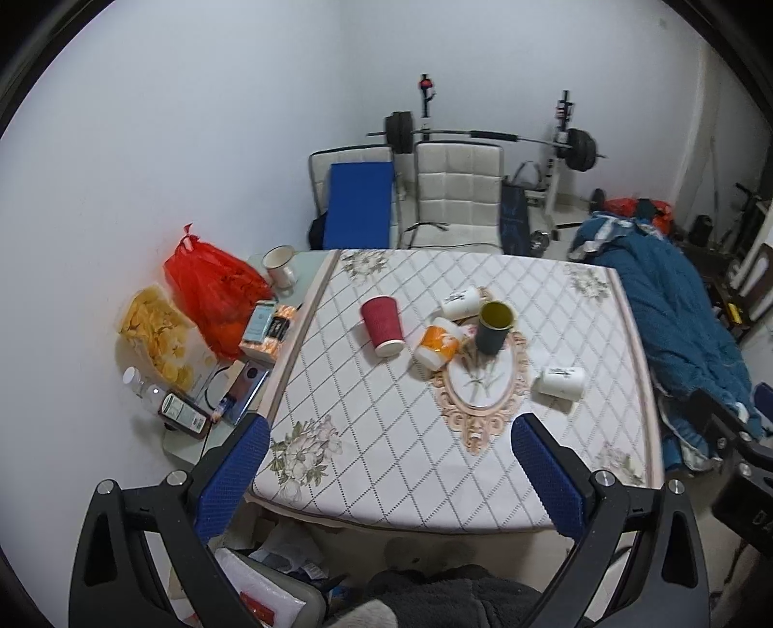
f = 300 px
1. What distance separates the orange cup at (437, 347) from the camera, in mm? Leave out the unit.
574
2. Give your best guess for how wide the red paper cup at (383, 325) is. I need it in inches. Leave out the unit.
2.9
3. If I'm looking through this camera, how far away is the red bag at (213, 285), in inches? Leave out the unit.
24.1
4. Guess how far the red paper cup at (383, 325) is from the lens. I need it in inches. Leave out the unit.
24.2
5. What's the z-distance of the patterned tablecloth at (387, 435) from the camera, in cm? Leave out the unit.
54.2
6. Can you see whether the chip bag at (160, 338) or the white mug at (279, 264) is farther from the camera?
white mug
